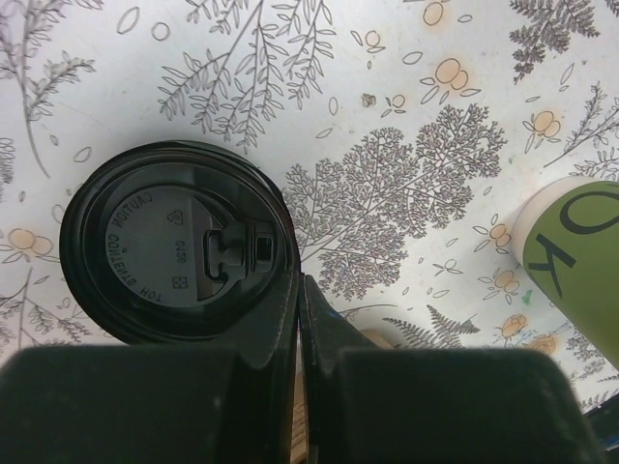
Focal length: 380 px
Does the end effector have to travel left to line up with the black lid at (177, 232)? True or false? True.
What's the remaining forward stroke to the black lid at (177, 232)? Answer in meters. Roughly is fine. 0.02m.
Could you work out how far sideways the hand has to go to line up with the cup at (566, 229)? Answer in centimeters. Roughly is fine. Right 13cm.
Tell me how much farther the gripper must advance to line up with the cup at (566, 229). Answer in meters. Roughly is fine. 0.03m.
